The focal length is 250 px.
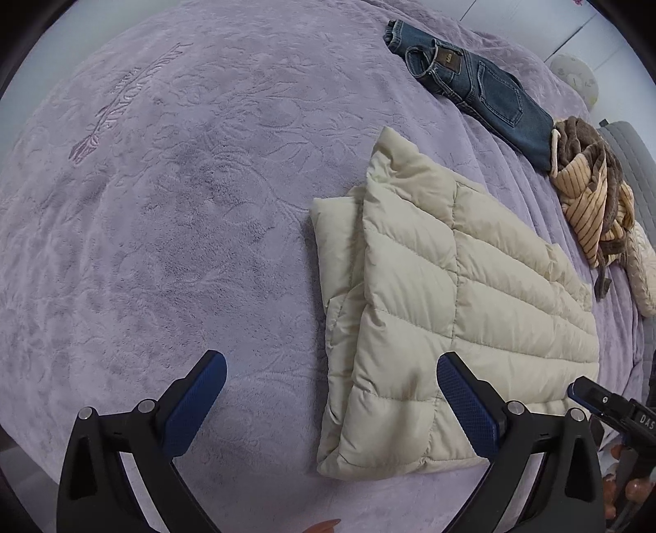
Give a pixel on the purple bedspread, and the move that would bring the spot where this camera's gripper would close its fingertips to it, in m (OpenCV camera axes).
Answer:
[172, 213], offset (-0.119, -0.084, 0.031)

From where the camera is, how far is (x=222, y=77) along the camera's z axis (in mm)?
198

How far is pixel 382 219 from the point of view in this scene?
0.14 meters

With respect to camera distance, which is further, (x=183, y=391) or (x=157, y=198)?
(x=157, y=198)

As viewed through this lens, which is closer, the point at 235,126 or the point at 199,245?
the point at 199,245

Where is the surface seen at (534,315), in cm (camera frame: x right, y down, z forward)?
(17.9, 3.3, 16.5)

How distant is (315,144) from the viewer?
0.687 ft

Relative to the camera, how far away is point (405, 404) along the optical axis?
122 millimetres

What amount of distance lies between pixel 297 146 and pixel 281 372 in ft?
0.61

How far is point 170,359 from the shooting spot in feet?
0.46

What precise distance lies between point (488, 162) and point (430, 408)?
1.169 feet

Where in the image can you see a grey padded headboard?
(633, 163)

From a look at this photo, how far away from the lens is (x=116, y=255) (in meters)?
0.14

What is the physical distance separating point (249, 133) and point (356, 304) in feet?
0.58

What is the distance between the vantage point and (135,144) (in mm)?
161

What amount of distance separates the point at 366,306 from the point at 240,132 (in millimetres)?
187

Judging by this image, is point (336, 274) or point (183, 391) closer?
point (183, 391)

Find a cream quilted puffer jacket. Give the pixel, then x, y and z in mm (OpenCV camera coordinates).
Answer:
(458, 299), at (84, 13, 149)

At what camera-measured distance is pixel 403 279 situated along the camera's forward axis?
13.2cm

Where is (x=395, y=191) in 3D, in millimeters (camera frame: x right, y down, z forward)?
(44, -58, 157)
